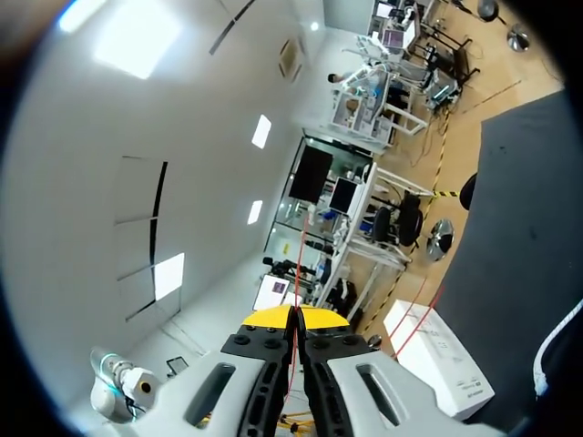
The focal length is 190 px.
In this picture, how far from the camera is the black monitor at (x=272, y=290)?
245.7 centimeters.
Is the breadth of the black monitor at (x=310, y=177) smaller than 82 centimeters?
Yes.
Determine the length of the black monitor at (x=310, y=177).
59.4 centimeters.
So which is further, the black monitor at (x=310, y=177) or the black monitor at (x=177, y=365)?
The black monitor at (x=310, y=177).
